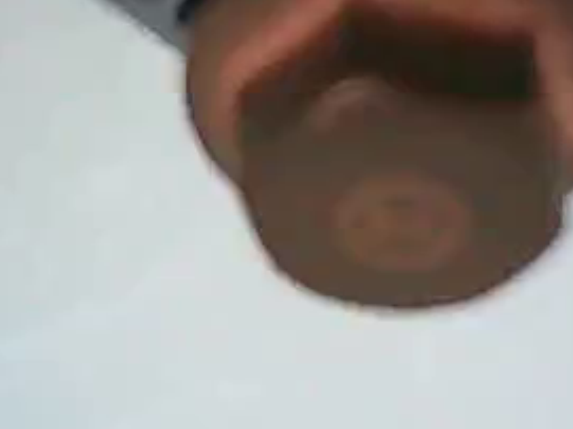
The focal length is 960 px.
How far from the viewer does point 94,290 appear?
12.43 inches

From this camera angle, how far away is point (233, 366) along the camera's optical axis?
1.011 feet

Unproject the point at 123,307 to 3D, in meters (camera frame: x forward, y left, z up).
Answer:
(0.314, 0.053, -0.031)

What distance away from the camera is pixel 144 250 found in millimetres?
319

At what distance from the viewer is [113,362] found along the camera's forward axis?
0.307 metres

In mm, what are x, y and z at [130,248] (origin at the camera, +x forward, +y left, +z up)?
(319, 52, -11)

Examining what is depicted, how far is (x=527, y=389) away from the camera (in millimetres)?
309

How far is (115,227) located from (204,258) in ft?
0.105

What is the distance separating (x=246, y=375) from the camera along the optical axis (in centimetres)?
30.7

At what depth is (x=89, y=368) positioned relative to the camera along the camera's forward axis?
0.306 m

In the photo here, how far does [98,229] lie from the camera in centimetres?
32.0

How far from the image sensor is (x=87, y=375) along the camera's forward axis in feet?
1.002

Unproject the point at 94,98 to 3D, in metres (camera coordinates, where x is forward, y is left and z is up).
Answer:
(0.319, 0.064, 0.039)
